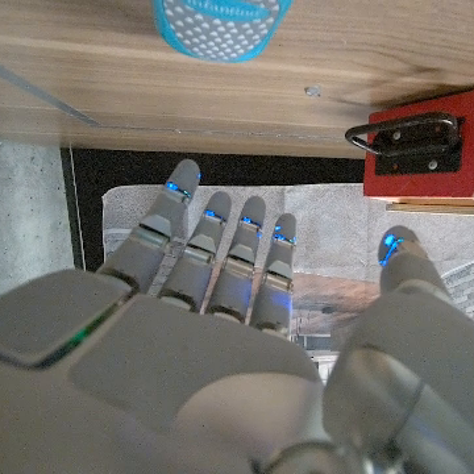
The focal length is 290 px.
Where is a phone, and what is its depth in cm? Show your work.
Pixel: (223, 26)
Opposite edges: (158, 31), (274, 31)
Size in pixels = 274 − 158 = 116 px
Physical size ≈ 4.8 cm
Distance = focal length × physical size ÷ size in pixels = 290 × 4.8 ÷ 116 = 12.0 cm
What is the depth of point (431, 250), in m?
0.794
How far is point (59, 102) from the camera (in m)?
0.326
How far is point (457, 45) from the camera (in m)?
0.193
